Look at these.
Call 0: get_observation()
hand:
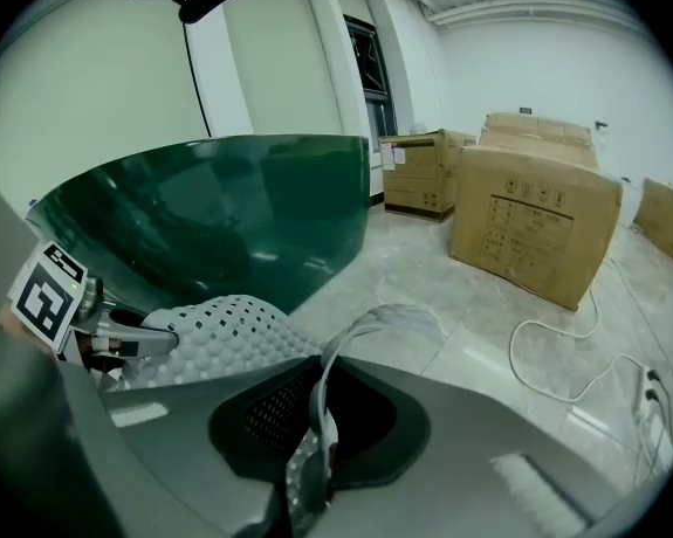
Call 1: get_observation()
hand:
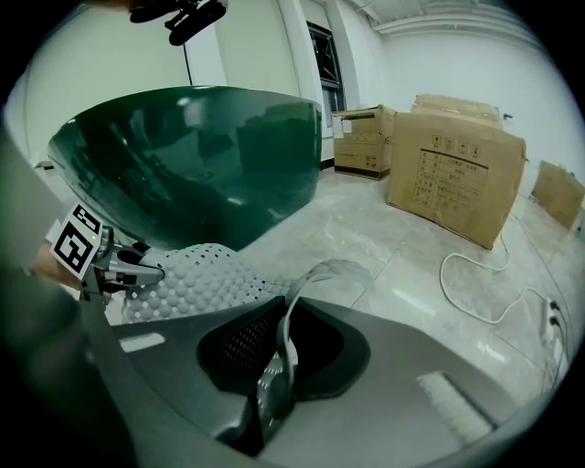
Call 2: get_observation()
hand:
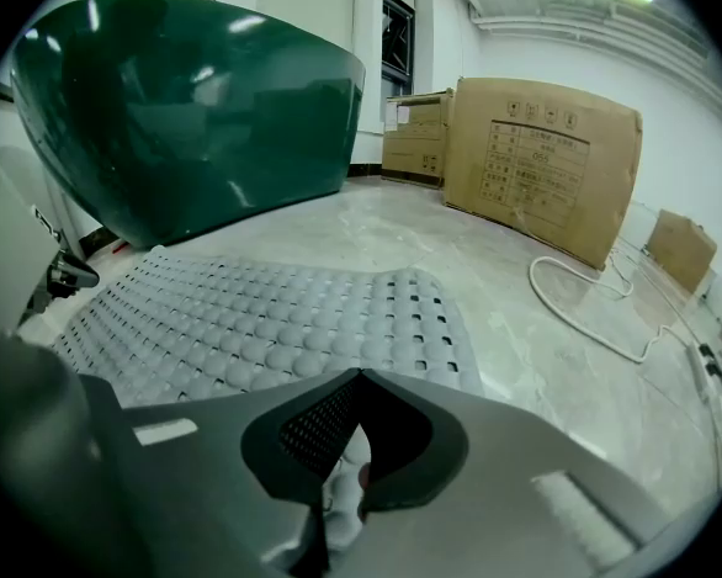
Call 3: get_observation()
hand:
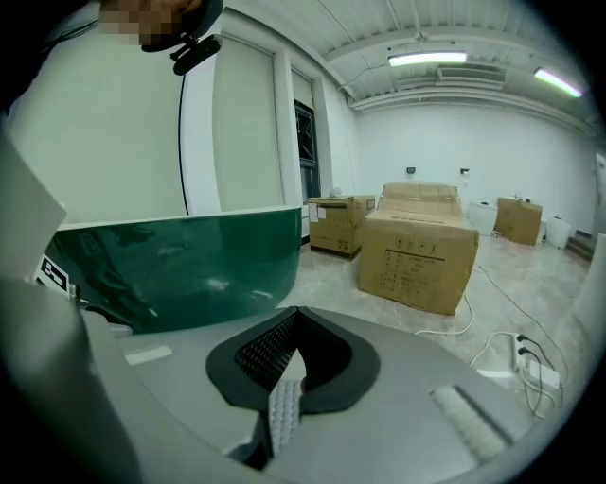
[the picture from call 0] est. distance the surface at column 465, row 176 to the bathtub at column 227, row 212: 719 millimetres.
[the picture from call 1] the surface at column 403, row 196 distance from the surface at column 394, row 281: 440 millimetres.
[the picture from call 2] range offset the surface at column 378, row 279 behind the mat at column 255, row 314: 52 millimetres.
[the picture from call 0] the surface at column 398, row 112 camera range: 1449 millimetres.
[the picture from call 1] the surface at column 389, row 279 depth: 336 millimetres.
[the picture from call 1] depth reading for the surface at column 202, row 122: 266 millimetres.
